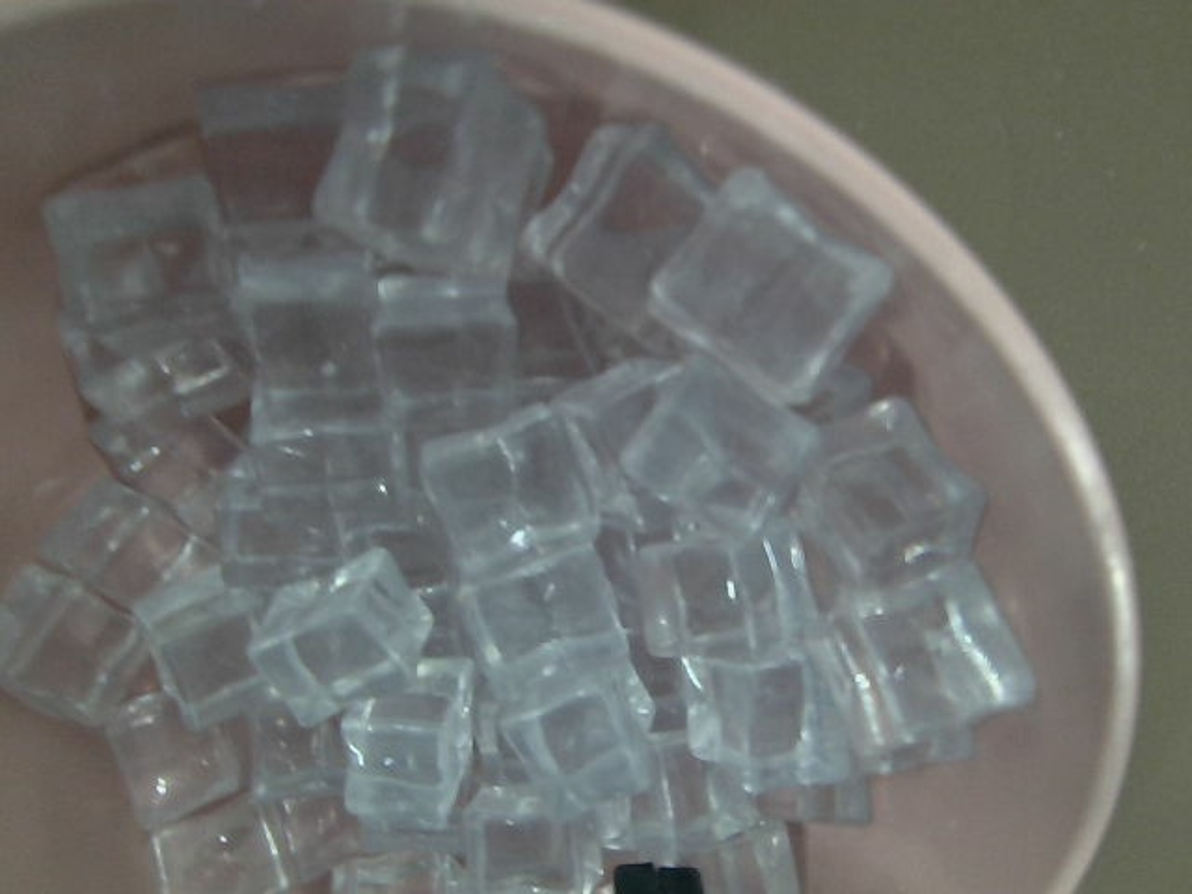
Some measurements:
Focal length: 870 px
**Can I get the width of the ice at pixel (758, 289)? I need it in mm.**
Approx. 27 millimeters.

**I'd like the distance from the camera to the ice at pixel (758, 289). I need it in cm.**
Approx. 12.5 centimeters.

